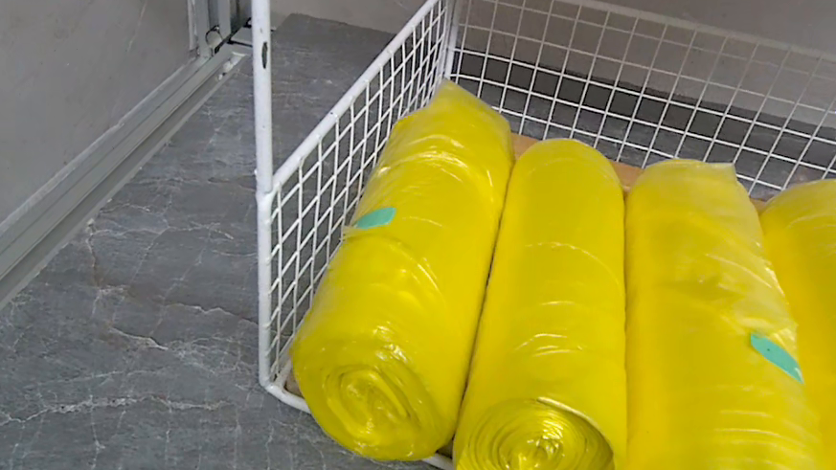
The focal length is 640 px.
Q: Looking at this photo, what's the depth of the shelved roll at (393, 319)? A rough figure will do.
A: 18cm.
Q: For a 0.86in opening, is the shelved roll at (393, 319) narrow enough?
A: No.
